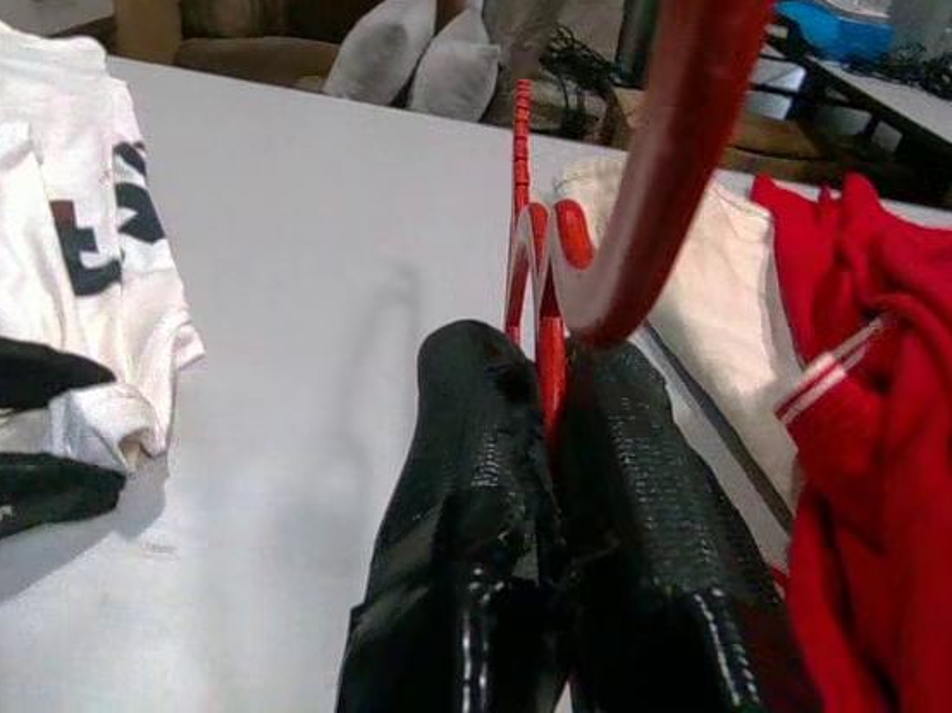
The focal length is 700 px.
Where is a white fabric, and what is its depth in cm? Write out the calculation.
Pixel: (386, 42)
Opposite edges: (354, 28), (418, 62)
Size in the image = sqrt((418 - 354)**2 + (62 - 28)**2) = 72 px
Physical size ~ 12.3 cm
Distance from the camera = focal length * physical size / size in the image = 700 * 12.3 / 72 = 119.6 cm
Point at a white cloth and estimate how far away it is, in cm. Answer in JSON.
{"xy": [718, 316], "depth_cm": 34.8}
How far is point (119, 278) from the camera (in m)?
0.312
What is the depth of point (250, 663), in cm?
19.0
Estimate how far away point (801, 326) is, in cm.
34.1
